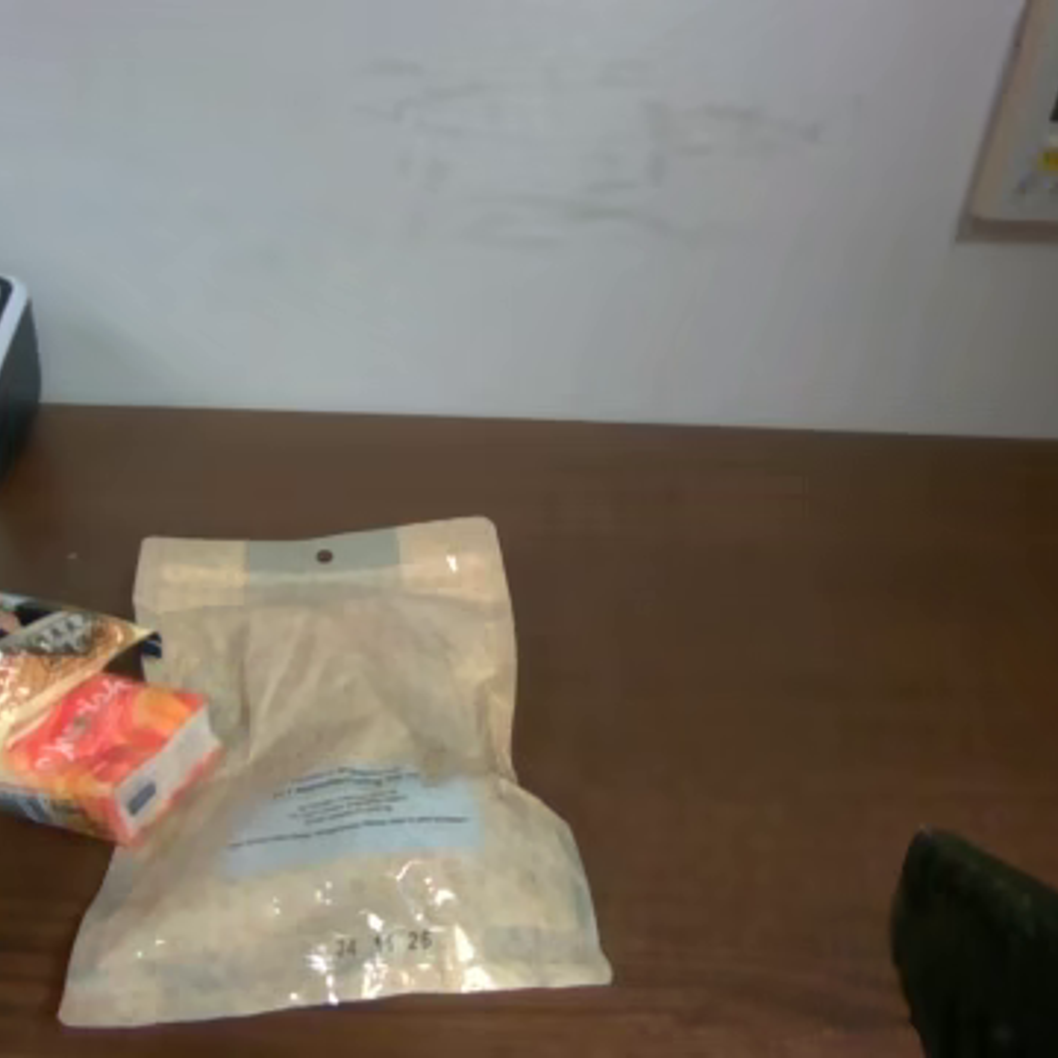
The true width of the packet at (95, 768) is 55 mm.
